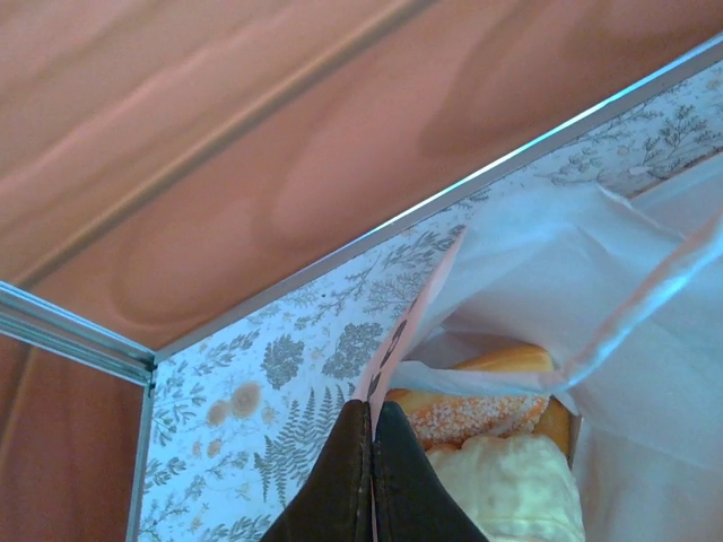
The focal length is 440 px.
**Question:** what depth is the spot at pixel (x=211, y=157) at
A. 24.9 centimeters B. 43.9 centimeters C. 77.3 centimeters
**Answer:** B

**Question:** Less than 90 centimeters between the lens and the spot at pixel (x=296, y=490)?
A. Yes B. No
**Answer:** A

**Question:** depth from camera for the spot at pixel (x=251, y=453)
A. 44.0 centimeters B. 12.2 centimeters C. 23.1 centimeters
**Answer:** A

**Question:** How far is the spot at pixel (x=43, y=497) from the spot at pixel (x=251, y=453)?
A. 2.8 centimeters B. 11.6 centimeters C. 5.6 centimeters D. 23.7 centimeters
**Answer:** D

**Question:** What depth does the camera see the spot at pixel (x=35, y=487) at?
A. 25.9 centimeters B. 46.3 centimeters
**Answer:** B

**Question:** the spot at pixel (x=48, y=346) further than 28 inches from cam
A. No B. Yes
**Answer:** A

